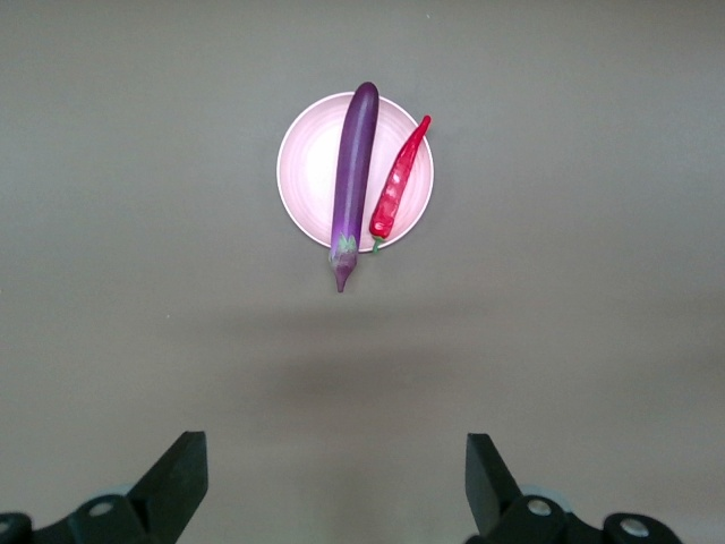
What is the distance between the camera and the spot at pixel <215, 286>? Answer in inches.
23.6 inches
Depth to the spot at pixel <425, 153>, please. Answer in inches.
22.0 inches
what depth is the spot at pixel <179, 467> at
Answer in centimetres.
12.8 centimetres
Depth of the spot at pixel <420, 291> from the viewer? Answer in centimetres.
60.7 centimetres
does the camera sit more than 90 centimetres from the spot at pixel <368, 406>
no
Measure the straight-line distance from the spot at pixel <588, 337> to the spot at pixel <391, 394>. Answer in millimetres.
292 millimetres
